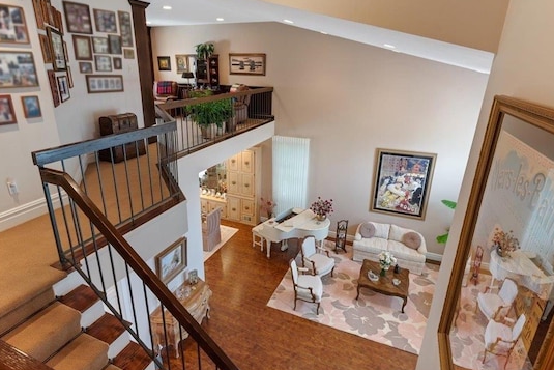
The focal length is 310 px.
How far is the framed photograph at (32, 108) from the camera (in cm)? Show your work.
Edge pixels: (29, 95), (33, 118)
Actual span ≈ 22.3 cm
Span in pixels = √((33 - 29)² + (118 - 95)²) = 23 px
Depth = focal length × actual span / span in pixels = 310 × 22.3 / 23 = 300.6 cm
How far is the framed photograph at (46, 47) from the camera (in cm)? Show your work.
Edge pixels: (42, 34), (49, 63)
Actual span ≈ 32.1 cm
Span in pixels = √((49 - 42)² + (63 - 34)²) = 30 px
Depth = focal length × actual span / span in pixels = 310 × 32.1 / 30 = 331.7 cm
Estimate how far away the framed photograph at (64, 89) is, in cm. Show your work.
Edge pixels: (59, 72), (65, 101)
Actual span ≈ 36.8 cm
Span in pixels = √((65 - 59)² + (101 - 72)²) = 30 px
Depth = focal length × actual span / span in pixels = 310 × 36.8 / 30 = 380.3 cm
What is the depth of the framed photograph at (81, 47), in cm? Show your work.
Edge pixels: (82, 35), (82, 60)
Actual span ≈ 35.0 cm
Span in pixels = 60 - 35 = 25 px
Depth = focal length × actual span / span in pixels = 310 × 35.0 / 25 = 434.0 cm
